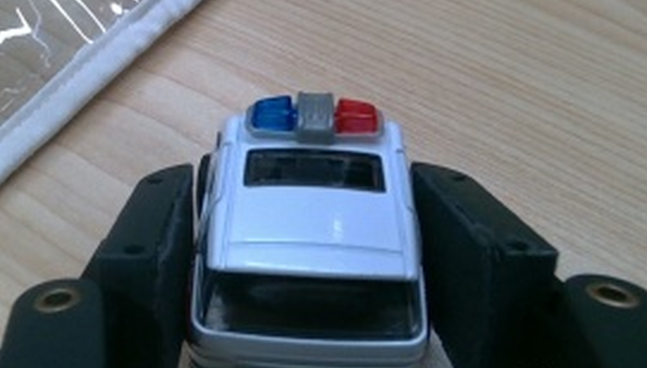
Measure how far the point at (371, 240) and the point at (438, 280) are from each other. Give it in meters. 0.017
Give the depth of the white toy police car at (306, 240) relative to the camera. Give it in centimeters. 7.5
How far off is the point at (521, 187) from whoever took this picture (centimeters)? 13.4
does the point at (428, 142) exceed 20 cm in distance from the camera no
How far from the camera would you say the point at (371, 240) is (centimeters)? 7.6
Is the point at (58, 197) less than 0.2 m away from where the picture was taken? yes
